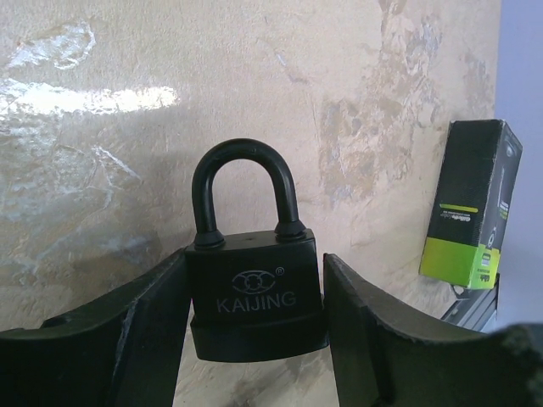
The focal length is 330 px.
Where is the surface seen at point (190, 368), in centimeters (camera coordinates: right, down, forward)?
(-5.0, 9.3, 18.8)

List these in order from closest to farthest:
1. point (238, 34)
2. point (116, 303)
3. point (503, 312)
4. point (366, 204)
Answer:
point (116, 303)
point (238, 34)
point (366, 204)
point (503, 312)

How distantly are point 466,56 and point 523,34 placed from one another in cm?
17.4

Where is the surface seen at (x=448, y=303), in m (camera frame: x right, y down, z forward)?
(0.240, 0.136, 0.459)

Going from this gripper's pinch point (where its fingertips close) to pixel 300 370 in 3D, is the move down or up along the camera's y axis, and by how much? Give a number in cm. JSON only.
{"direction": "down", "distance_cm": 10.3}

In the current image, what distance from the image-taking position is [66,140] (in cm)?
13.4

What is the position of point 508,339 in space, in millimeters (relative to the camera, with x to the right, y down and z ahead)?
(25, 14, 35)

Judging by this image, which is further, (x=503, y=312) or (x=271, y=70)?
(x=503, y=312)

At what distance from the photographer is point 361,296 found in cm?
9.3

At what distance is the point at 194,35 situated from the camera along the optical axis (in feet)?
0.538

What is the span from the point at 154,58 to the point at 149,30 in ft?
0.041

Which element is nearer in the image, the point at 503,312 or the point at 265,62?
the point at 265,62

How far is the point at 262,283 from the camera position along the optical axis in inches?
4.95

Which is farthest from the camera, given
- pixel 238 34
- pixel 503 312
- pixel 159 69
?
pixel 503 312

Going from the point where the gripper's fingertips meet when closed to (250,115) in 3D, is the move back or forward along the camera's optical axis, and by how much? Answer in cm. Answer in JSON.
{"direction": "forward", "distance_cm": 4.5}

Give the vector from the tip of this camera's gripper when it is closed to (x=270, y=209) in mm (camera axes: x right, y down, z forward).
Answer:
(4, -22, 65)

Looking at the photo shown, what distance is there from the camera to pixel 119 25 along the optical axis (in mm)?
141

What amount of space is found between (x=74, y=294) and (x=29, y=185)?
1.97 inches

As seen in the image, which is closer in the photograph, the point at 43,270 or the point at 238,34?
the point at 43,270

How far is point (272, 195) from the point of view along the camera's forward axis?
0.698 feet

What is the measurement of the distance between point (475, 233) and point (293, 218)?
0.962 feet

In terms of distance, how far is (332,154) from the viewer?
0.812 ft

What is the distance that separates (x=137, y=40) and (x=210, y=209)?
0.084 m

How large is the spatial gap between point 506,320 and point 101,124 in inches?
28.81

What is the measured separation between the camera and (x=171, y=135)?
0.534 feet

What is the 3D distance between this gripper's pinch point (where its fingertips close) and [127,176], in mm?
72

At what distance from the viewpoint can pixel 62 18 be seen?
0.417ft
